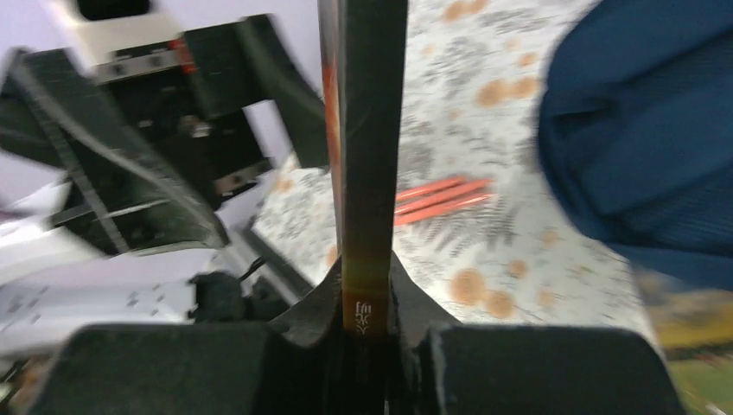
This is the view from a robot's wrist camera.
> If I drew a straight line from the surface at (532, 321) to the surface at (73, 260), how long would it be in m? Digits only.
0.415
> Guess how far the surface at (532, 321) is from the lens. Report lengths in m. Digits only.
0.346
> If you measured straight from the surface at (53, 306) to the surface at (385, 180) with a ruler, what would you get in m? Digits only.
0.497
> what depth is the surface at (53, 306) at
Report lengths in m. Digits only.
0.401
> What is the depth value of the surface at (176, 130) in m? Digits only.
0.220
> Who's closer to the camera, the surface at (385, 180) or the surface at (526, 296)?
surface at (385, 180)
